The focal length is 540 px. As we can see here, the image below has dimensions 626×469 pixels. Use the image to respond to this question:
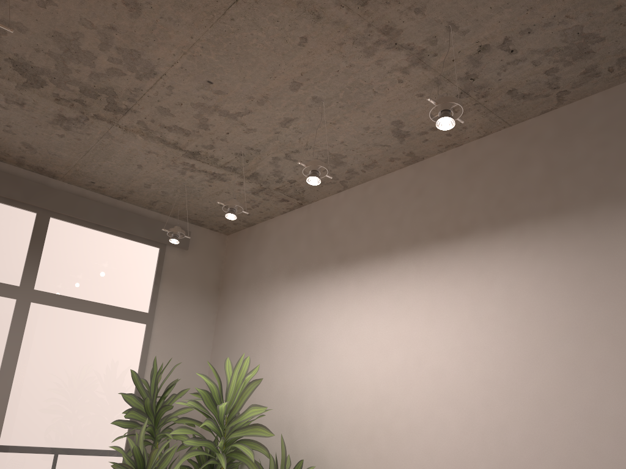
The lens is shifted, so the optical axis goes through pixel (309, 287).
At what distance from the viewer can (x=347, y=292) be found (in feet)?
12.1

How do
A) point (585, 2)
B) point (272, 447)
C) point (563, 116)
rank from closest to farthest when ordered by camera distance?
point (585, 2)
point (563, 116)
point (272, 447)

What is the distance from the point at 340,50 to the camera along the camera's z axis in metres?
2.48

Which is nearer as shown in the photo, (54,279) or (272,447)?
(272,447)

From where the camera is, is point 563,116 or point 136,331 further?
point 136,331

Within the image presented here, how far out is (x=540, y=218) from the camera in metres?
2.67

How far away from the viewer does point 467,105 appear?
9.15ft

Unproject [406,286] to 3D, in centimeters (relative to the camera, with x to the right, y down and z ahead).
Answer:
(59, 0, 327)

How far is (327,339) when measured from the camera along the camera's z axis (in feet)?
12.3

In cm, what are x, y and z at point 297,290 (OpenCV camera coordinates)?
(-9, 3, 415)

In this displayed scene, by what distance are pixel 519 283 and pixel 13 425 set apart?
11.7ft

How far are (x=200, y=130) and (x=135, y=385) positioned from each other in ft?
6.54

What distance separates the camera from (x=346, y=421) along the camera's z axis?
11.2 ft

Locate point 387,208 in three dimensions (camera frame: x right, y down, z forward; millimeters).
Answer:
(517, -518, 3563)

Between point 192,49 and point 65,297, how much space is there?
8.09 ft

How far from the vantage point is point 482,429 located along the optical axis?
266 centimetres

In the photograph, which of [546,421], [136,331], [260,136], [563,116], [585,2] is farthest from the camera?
[136,331]

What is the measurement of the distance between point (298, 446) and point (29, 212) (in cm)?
271

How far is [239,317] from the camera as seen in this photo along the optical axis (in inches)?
186

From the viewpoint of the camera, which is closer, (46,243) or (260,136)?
(260,136)

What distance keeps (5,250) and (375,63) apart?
3070mm

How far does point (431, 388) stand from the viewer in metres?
2.95

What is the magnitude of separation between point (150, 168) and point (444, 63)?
90.4 inches
